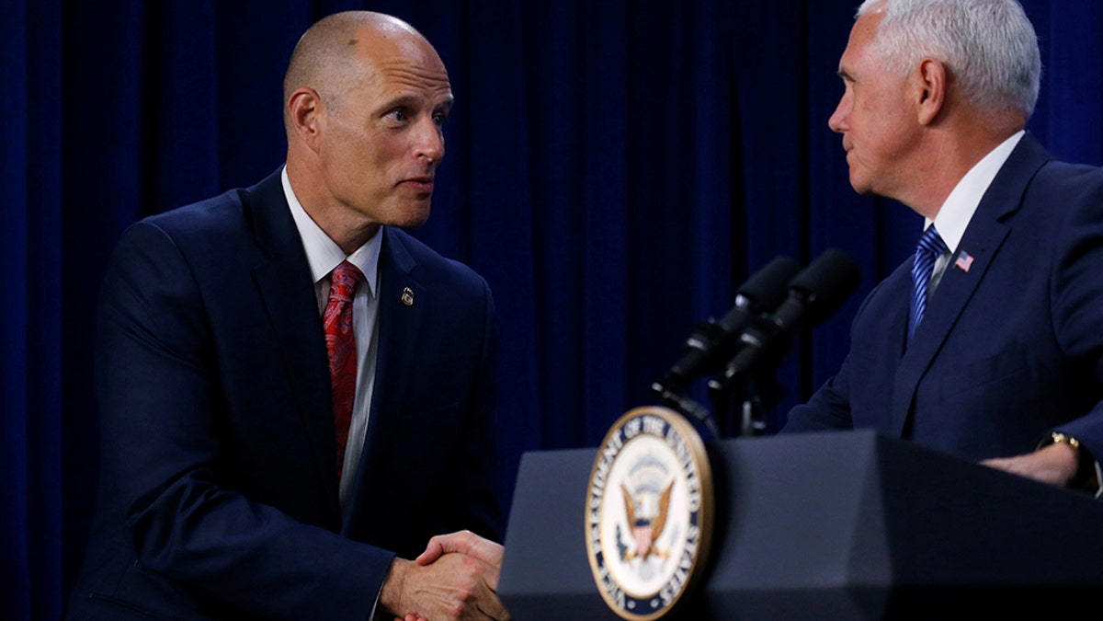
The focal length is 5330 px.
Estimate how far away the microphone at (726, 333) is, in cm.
491.7
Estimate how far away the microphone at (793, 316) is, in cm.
493.3
